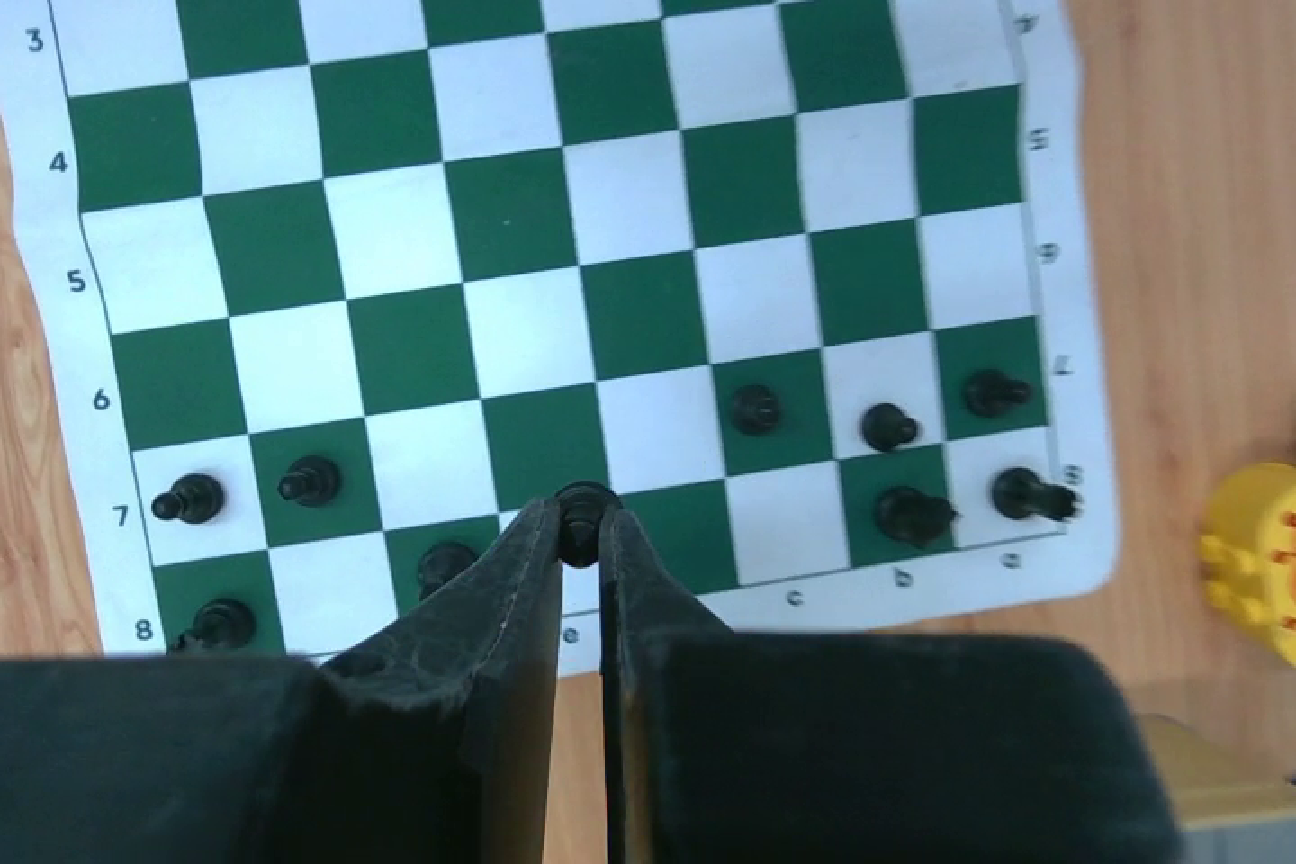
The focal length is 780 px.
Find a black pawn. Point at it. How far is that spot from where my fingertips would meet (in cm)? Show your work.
Where the fingertips would meet: pixel (580, 521), depth ≈ 14.9 cm
Black pawn: pixel (191, 503), depth ≈ 23.5 cm
Forward = object depth - fingertip depth = 23.5 - 14.9 = 8.6 cm
Right of the fingertips ≈ -12.2 cm
Down from the fingertips ≈ 0.5 cm
Distance = √(forward² + right² + down²) = √(8.6² + (-12.2)² + 0.5²) = 14.9 cm
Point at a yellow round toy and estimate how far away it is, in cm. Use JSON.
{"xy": [1289, 521], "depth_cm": 23.0}
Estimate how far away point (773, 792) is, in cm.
3.0
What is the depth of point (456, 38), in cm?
23.9
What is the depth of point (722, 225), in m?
0.247
